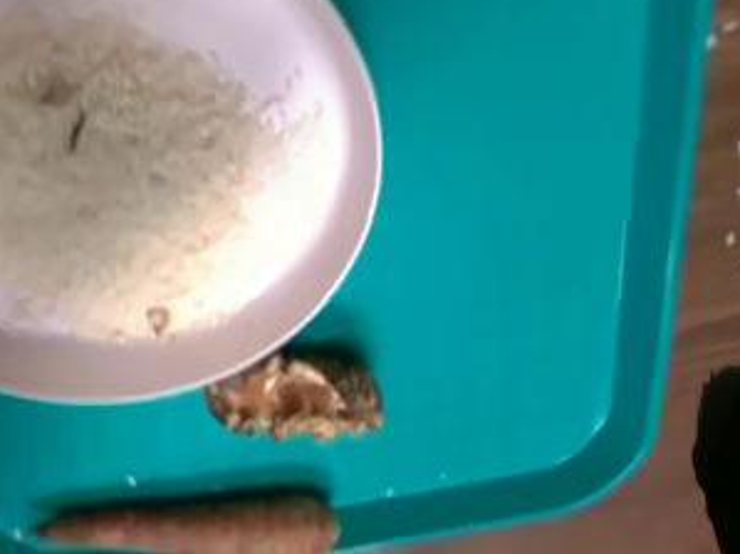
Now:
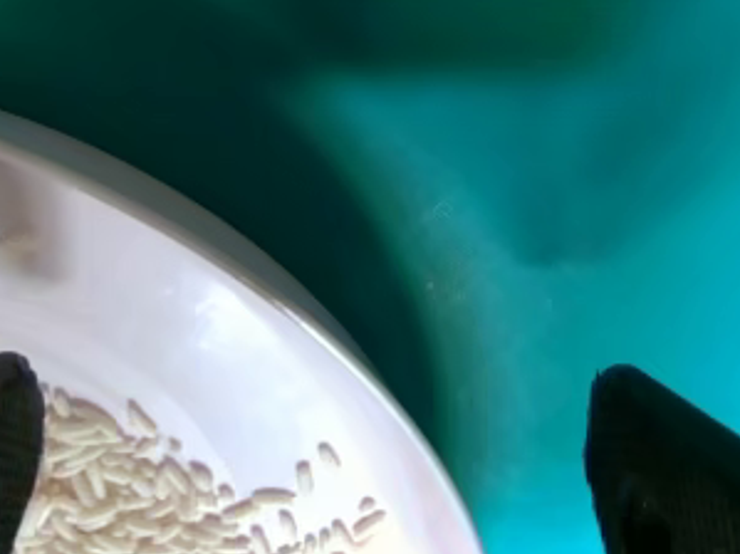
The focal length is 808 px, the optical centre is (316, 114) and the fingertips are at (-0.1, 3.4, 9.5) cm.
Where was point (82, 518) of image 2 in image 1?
[191, 111]
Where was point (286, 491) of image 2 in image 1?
[281, 96]
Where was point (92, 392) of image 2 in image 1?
[195, 46]
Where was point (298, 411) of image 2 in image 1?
[288, 50]
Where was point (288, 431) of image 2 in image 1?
[283, 61]
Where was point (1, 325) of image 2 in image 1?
[155, 12]
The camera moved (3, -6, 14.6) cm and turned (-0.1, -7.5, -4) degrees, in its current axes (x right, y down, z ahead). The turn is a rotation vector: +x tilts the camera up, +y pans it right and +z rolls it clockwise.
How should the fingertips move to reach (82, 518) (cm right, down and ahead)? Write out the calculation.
Same point in image 1: (191, 111)
Lens distortion: small
Corrected for the turn = (191, 111) rotated by (0.1, 7.5, 4) degrees = (298, 105)
Shift in y = 105 - 518 = -413 px
Pixels from centre = 105 - 114 = -9 px
Depth = (focal length * move down - pixels from centre * move ahead) / shift = (808 * (-6) - (-9) * 14.6) / (-413) = (-4848 - (-131.4)) / (-413) = -4716.6 / (-413) = 11.4 cm
Right of the camera = (x - centre x) * depth / focal length = (82 - 316) * 11.4 / 808 = -3.3 cm
Down from the camera = (y - centre y) * depth / focal length = (518 - 114) * 11.4 / 808 = 5.7 cm
Offset = (right, down, depth) - fingertips = (-3.3, 5.7, 11.4) - (-0.1, 3.4, 9.5) = (-3.2, 2.3, 1.9) cm
If I closed now, would that point be between the fingertips? no
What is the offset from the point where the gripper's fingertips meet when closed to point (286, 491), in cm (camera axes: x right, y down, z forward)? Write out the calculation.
Same point in image 1: (281, 96)
Lens distortion: small
Corrected for the turn = (281, 96) rotated by (0.1, 7.5, 4) degrees = (388, 96)
Shift in y = 96 - 491 = -395 px
Pixels from centre = 96 - 114 = -18 px
Depth = (focal length * move down - pixels from centre * move ahead) / shift = (808 * (-6) - (-18) * 14.6) / (-395) = (-4848 - (-262.8)) / (-395) = -4585.2 / (-395) = 11.6 cm
Right of the camera = (x - centre x) * depth / focal length = (286 - 316) * 11.6 / 808 = -0.4 cm
Down from the camera = (y - centre y) * depth / focal length = (491 - 114) * 11.6 / 808 = 5.4 cm
Offset = (right, down, depth) - fingertips = (-0.4, 5.4, 11.6) - (-0.1, 3.4, 9.5) = (-0.3, 2.0, 2.1) cm
If I closed now, would that point be between the fingertips? no
